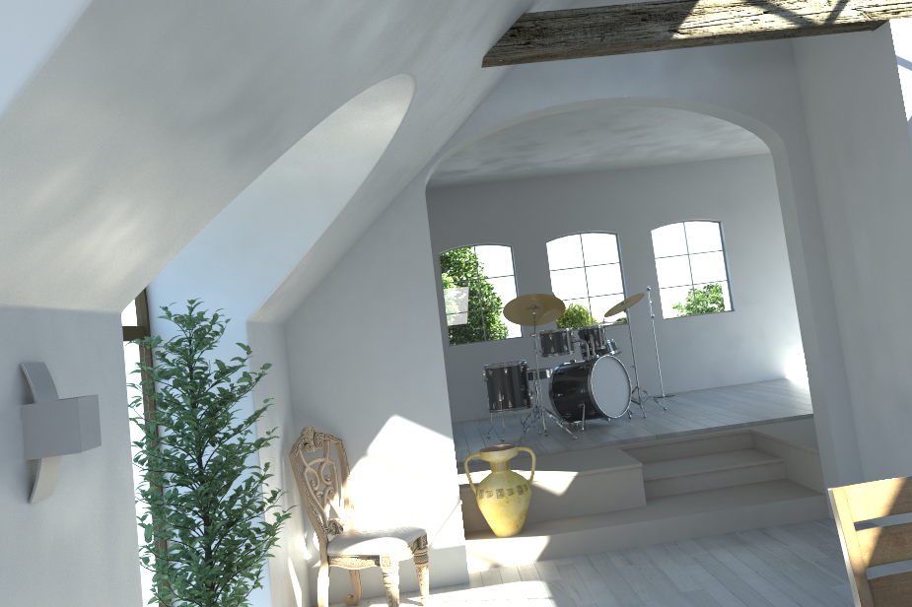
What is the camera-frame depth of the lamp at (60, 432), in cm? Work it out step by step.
Edges: (30, 362), (41, 500)
Real span across the line of sight ≈ 33.5 cm
Apparent span = √((41 - 30)² + (500 - 362)²) = 138 px
Focal length ≈ 870 px
Distance = focal length × real span / apparent span = 870 × 33.5 / 138 = 211.2 cm
